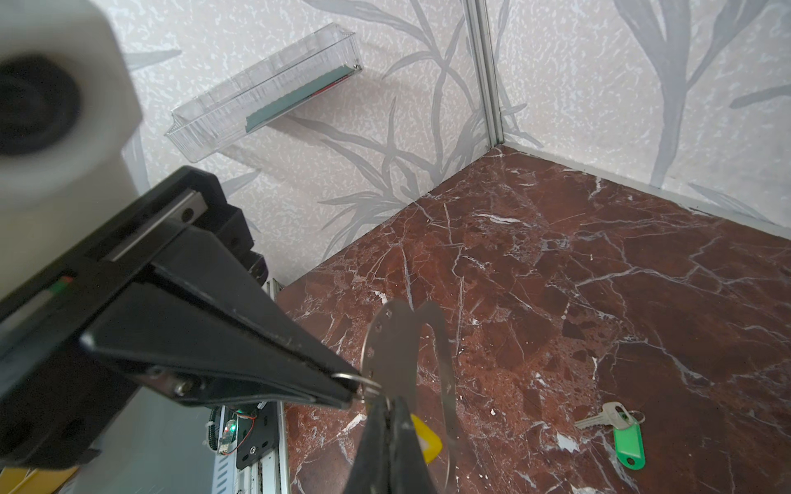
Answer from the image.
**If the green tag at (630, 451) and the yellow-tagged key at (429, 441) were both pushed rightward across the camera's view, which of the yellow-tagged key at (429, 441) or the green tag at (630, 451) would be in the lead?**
The green tag

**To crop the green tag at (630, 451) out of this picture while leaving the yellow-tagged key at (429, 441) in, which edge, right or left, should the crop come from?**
Right

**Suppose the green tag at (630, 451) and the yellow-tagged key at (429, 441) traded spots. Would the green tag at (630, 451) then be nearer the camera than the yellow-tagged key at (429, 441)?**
Yes

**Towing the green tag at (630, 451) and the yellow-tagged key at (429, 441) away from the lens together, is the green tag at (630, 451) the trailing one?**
No

